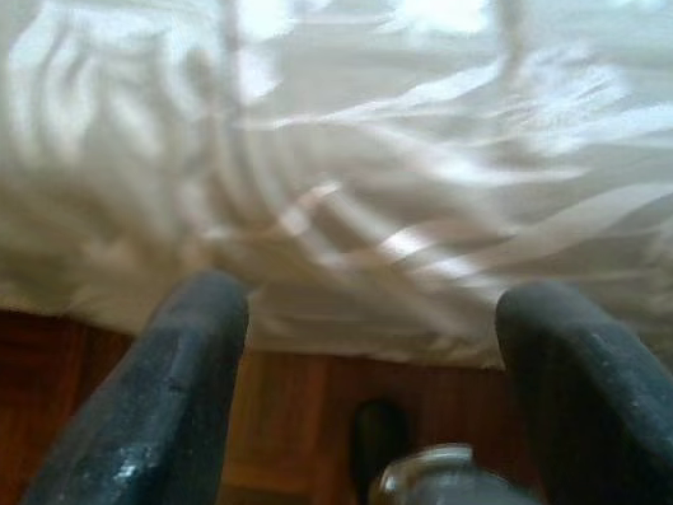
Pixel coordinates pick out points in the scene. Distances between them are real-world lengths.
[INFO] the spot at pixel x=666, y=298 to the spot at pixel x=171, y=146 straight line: 23 cm.
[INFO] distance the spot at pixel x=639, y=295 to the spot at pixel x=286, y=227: 16 cm.
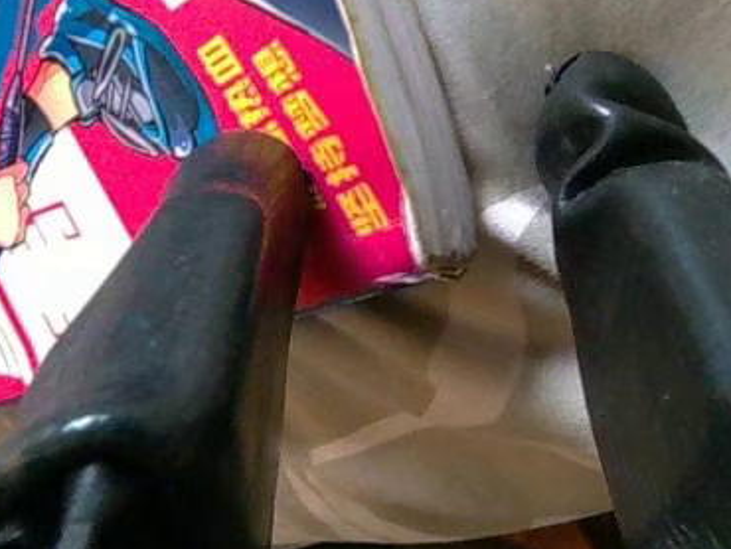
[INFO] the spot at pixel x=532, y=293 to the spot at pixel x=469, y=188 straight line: 2 cm.
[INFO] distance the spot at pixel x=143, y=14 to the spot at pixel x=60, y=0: 2 cm.
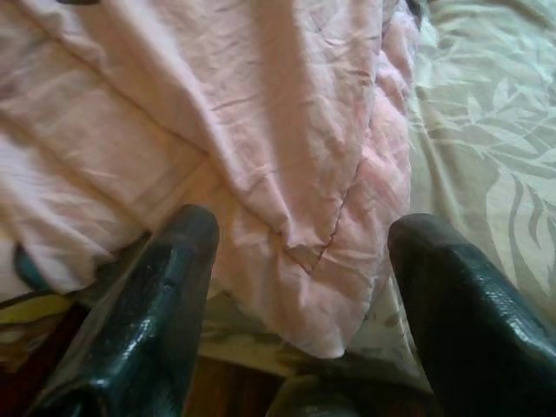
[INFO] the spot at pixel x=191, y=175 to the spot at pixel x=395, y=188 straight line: 11 cm.
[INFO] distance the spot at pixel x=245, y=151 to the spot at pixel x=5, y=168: 12 cm.
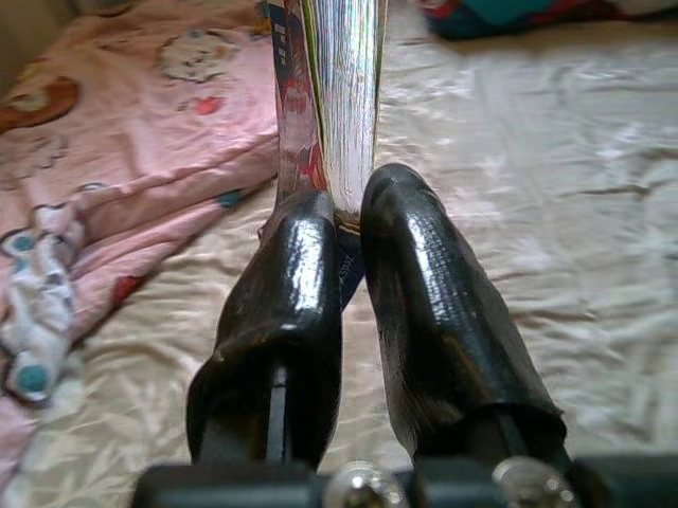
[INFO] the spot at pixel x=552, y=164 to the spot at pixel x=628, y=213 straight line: 12 cm.
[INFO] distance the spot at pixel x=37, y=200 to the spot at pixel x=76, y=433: 34 cm.
